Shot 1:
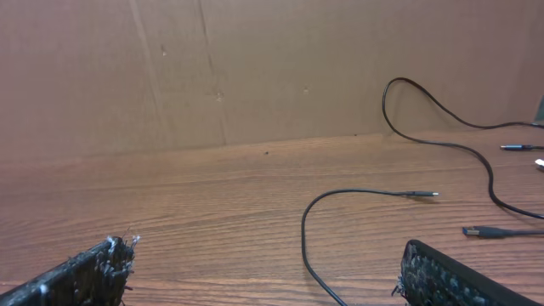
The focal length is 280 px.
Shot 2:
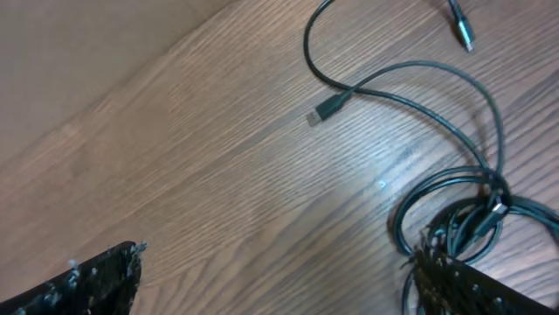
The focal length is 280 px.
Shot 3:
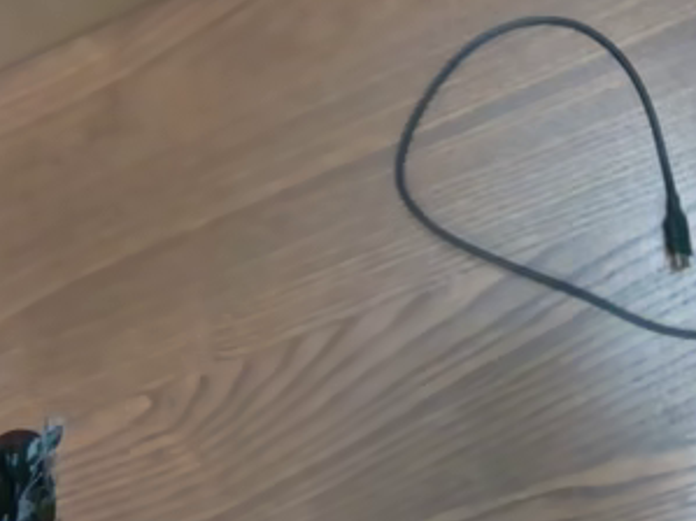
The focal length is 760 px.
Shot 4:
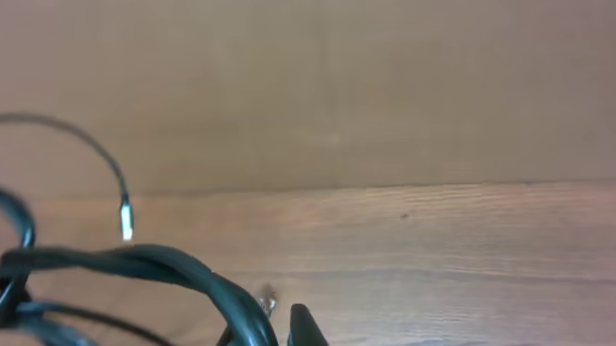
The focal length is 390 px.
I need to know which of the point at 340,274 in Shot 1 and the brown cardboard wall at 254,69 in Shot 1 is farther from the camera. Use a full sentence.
Given the point at 340,274 in Shot 1 and the brown cardboard wall at 254,69 in Shot 1, the farther one from the lens is the brown cardboard wall at 254,69 in Shot 1.
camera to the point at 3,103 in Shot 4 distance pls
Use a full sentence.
Relative to the camera, the point at 3,103 in Shot 4 sits at a depth of 60.4 centimeters.
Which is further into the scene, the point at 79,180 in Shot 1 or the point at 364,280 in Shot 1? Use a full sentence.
Measured from the camera, the farther of the point at 79,180 in Shot 1 and the point at 364,280 in Shot 1 is the point at 79,180 in Shot 1.
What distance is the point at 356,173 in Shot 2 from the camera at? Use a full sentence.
The point at 356,173 in Shot 2 lies at roughly 27.4 centimeters from the camera.
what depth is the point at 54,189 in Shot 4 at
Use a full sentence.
Relative to the camera, the point at 54,189 in Shot 4 sits at a depth of 75.9 centimeters.
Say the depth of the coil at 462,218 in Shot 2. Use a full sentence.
The distance between the lens and the coil at 462,218 in Shot 2 is 24.1 centimeters.
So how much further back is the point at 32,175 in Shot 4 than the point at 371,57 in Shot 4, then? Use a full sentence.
The difference in camera distance, the point at 32,175 in Shot 4 minus the point at 371,57 in Shot 4, is 22.8 centimeters.
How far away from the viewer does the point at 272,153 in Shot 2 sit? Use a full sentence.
The camera depth at the point at 272,153 in Shot 2 is 30.1 centimeters.
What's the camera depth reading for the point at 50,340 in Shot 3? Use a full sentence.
Seen from the camera, the point at 50,340 in Shot 3 lies at a depth of 51.8 centimeters.
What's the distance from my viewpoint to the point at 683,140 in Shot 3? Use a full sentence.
Looking through the camera, the point at 683,140 in Shot 3 is about 40.3 centimeters away.
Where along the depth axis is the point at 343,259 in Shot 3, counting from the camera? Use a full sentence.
The camera depth at the point at 343,259 in Shot 3 is 45.9 centimeters.
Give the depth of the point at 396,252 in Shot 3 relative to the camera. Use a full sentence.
The point at 396,252 in Shot 3 sits 44.9 centimeters from the camera.
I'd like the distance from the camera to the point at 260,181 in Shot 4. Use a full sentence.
From where the picture was taken, the point at 260,181 in Shot 4 is about 69.2 centimeters away.
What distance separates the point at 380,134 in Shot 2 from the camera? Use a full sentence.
Measured from the camera, the point at 380,134 in Shot 2 is 27.4 centimeters away.
